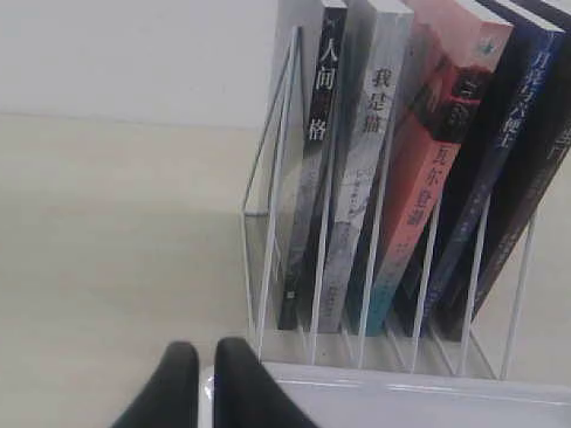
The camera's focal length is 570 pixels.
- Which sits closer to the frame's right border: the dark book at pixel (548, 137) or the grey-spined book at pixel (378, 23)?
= the dark book
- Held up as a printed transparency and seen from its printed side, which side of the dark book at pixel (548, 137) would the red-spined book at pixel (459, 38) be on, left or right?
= left
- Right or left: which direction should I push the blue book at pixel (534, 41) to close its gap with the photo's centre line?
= left
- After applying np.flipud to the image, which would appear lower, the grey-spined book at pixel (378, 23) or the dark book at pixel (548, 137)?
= the grey-spined book
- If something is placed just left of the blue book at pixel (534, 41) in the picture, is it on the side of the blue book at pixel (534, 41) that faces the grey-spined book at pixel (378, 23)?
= yes
